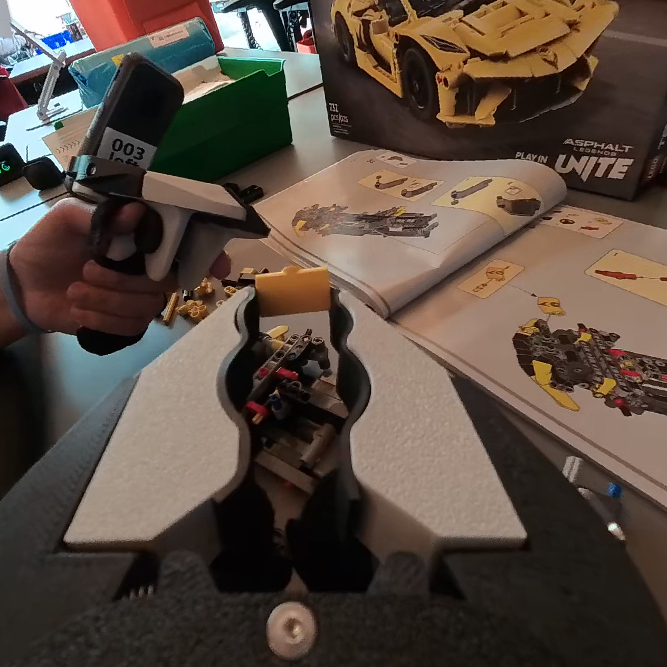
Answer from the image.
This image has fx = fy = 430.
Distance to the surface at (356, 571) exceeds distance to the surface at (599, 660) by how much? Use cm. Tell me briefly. The gap is 13.6 cm.
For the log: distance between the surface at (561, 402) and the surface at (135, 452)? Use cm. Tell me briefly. Looks like 22.2 cm.
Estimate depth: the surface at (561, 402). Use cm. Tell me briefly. It's 23.3 cm away.
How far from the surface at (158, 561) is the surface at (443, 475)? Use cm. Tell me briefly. About 4.8 cm, straight-line.
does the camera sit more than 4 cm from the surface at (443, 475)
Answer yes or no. Yes.
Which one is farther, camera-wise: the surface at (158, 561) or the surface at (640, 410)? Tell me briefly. Looks like the surface at (640, 410).
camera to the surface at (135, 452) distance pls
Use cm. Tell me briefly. 7.4 cm or so.
